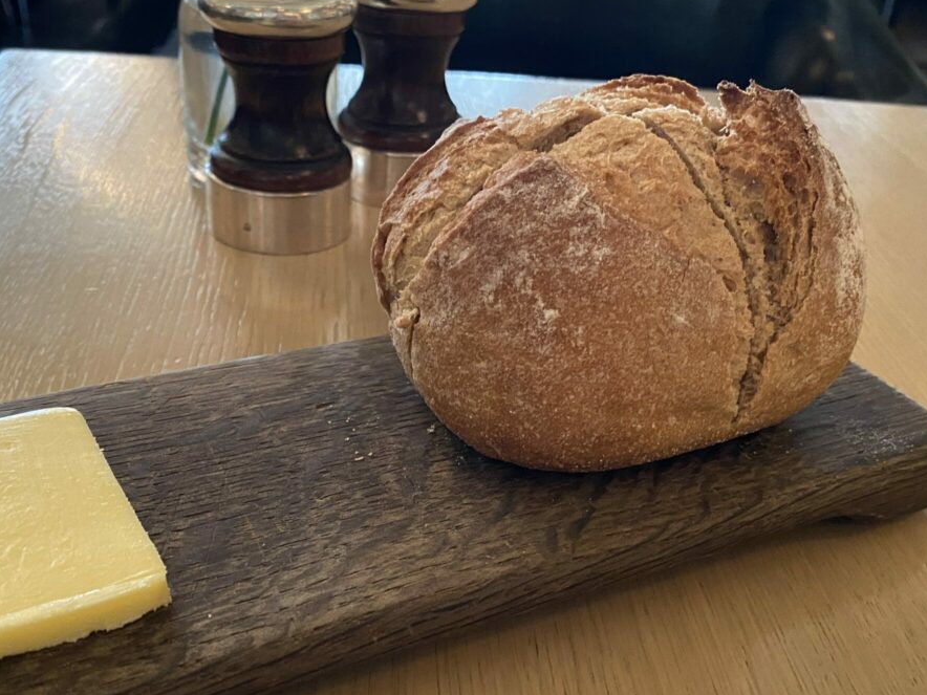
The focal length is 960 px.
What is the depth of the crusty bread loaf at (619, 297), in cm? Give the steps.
Edge pixels: (371, 266), (863, 266)
True size ≈ 11.5 cm
Apparent size = 863 - 371 = 492 px
Distance from the camera = focal length * true size / apparent size = 960 * 11.5 / 492 = 22.4 cm
